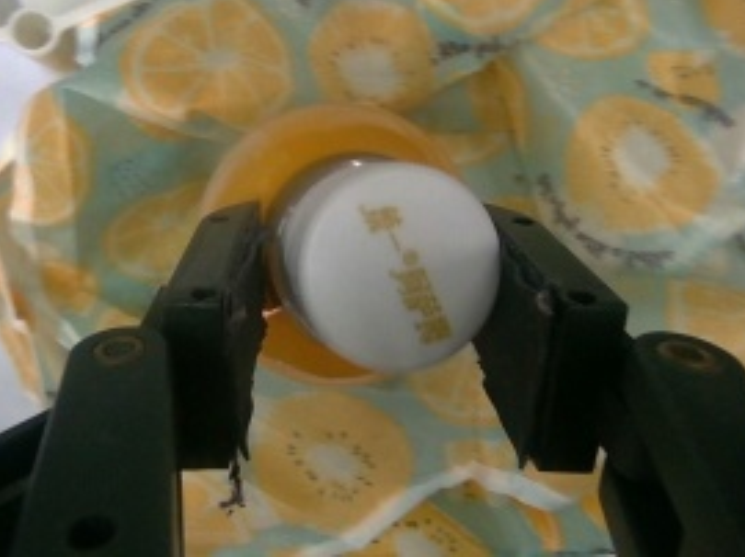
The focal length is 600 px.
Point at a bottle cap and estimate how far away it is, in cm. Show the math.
Pixel: (390, 246)
Endpoints: (280, 266), (498, 266)
Span in pixels = 498 - 280 = 218 px
Real span ~ 3.3 cm
Distance from the camera = focal length * real span / span in pixels = 600 * 3.3 / 218 = 9.1 cm
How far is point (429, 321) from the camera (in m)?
0.088
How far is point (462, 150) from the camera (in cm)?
23.5
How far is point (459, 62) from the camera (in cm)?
19.4
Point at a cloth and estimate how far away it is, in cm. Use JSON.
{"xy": [600, 48], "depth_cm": 20.5}
